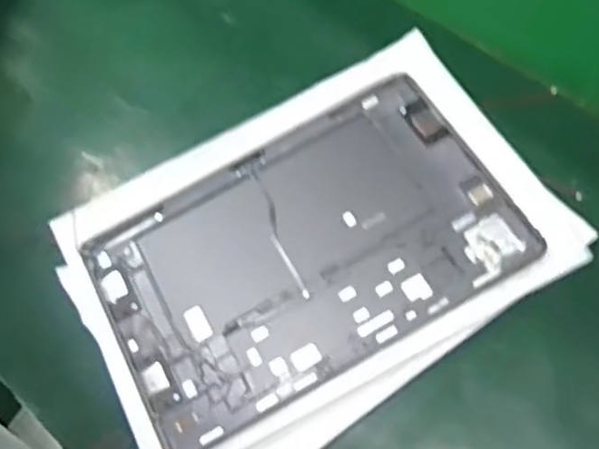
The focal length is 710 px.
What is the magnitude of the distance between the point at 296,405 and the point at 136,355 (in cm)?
10.4

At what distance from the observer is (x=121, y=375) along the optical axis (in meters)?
0.427

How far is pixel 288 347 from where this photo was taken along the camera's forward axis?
0.421 metres

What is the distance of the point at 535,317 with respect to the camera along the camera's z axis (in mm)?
414

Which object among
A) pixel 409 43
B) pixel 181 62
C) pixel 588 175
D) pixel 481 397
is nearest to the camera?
pixel 481 397

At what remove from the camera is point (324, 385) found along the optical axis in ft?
1.336

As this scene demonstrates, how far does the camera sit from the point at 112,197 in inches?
19.22

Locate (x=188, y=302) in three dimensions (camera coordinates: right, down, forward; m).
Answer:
(-0.071, 0.050, 0.448)

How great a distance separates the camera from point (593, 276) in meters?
0.417

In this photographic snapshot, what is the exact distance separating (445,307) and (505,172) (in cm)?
10.1

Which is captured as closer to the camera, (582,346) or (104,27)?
(582,346)

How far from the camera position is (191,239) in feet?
1.541

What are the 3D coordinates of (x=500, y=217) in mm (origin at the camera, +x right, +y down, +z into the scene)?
(124, -4, 435)

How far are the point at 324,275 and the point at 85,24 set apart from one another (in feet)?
1.014

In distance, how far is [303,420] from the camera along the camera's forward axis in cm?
40.4

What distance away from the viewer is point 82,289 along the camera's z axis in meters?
0.465

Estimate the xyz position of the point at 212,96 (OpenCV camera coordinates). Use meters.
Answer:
(-0.066, -0.097, 0.546)

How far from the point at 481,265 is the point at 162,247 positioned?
20.7cm

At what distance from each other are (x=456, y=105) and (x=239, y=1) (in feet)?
0.687

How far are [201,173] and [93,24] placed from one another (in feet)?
0.618

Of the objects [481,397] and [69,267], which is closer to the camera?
[481,397]

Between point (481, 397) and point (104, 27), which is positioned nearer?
point (481, 397)

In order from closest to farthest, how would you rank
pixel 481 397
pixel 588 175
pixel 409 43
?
pixel 481 397, pixel 588 175, pixel 409 43
